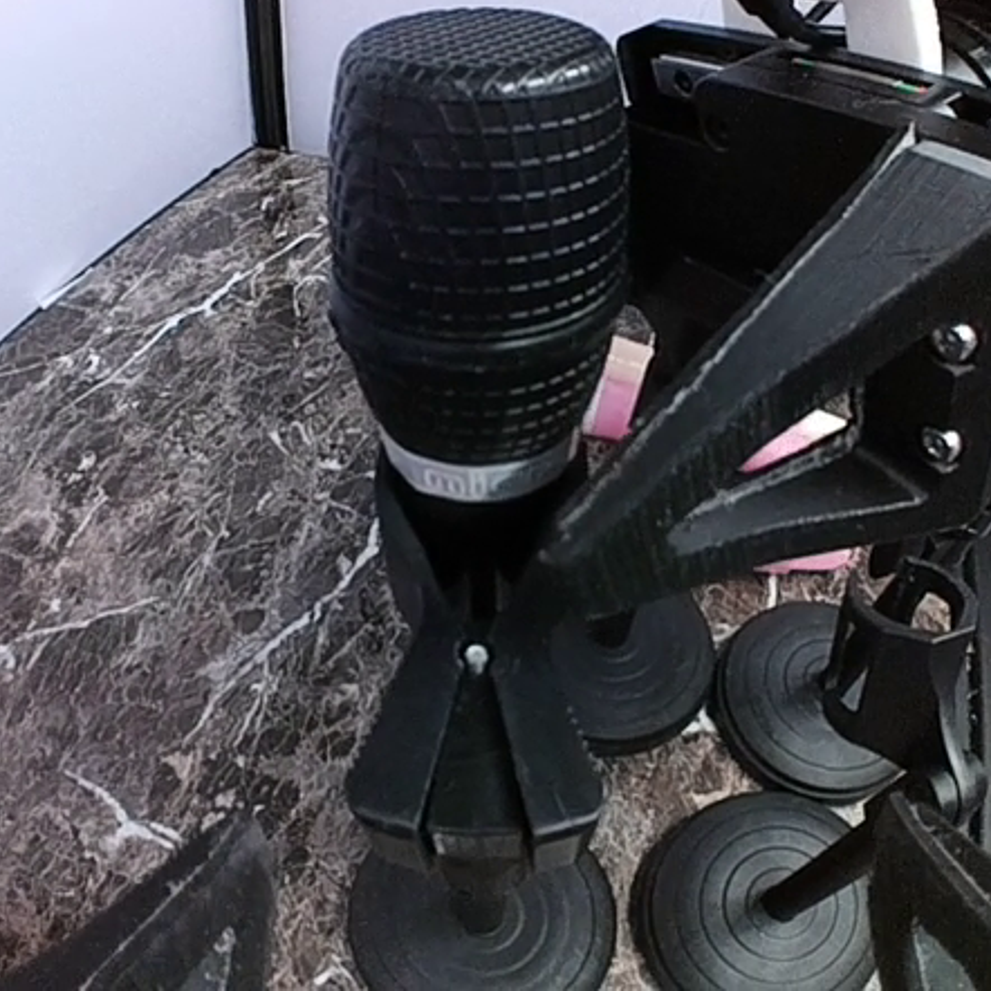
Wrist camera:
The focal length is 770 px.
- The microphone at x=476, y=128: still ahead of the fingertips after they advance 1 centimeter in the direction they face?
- Yes.
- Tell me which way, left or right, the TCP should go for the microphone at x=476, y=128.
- Left.
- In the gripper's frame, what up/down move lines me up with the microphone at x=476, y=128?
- Up: 8.8 cm.
